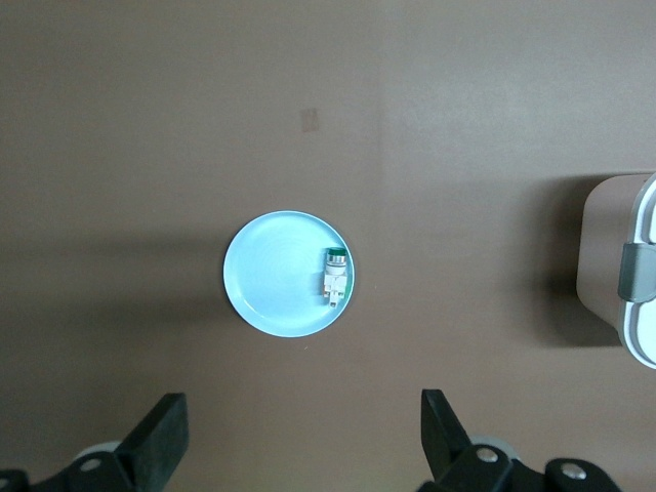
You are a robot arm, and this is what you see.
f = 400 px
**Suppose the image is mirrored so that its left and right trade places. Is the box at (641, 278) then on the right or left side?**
left

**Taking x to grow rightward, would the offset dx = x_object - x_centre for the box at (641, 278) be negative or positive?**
positive

